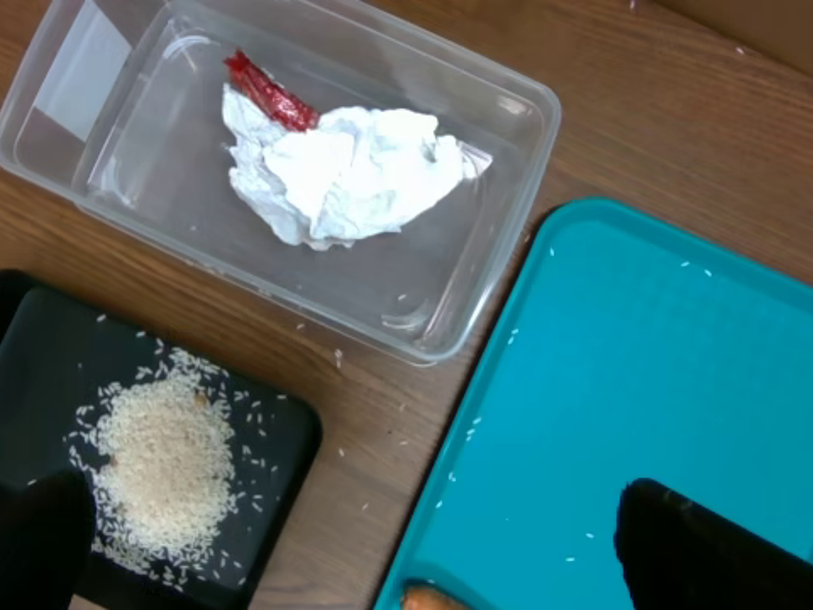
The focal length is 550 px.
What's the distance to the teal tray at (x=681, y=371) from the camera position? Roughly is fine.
42 cm
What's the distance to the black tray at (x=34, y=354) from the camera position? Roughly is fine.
42 cm
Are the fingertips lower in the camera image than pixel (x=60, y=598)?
No
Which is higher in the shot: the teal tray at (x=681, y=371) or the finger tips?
The teal tray at (x=681, y=371)
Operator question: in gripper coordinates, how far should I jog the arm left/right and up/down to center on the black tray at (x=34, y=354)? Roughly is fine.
Left by 25 cm, then down by 15 cm
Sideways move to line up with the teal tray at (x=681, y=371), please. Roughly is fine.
Right by 25 cm
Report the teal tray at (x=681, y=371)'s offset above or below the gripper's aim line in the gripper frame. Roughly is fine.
Down by 16 cm
